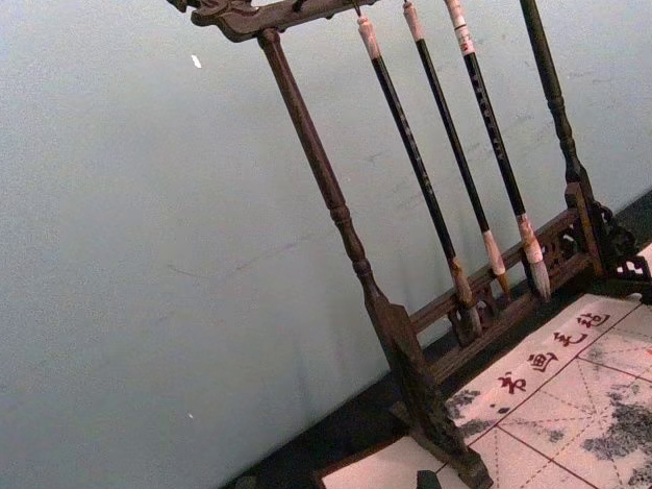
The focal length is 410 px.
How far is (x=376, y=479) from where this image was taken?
0.862 feet

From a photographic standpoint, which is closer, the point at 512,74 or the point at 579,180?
the point at 579,180

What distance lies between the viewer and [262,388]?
393mm

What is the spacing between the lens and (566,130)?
1.048 feet

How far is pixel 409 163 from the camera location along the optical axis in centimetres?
41.9

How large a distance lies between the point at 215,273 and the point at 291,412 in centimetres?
16.0

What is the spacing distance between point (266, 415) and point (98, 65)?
0.33 m

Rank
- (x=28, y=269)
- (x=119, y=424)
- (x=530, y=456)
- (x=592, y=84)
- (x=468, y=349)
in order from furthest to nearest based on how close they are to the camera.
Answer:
(x=592, y=84) > (x=119, y=424) > (x=28, y=269) > (x=468, y=349) > (x=530, y=456)

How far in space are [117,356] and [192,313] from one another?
0.228 ft

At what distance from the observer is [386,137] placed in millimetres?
405

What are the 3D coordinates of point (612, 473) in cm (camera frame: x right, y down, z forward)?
(13.8, 11.0, 19.7)

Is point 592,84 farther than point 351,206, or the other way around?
point 592,84

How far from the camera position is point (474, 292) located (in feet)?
0.96

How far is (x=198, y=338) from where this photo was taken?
36.4 centimetres

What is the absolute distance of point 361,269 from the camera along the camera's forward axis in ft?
0.79

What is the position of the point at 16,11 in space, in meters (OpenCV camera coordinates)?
(-0.219, -0.164, 0.285)

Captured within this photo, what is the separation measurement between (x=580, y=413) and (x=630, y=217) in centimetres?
34.9

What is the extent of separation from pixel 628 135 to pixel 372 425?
500 millimetres

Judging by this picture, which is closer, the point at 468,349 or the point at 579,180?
the point at 468,349

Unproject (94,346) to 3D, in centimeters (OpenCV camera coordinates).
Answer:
(-19.1, 8.4, 33.8)

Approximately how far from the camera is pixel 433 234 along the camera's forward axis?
44.2 centimetres

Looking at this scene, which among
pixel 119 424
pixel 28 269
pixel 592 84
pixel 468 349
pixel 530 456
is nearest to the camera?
pixel 530 456

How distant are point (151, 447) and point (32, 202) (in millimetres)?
229
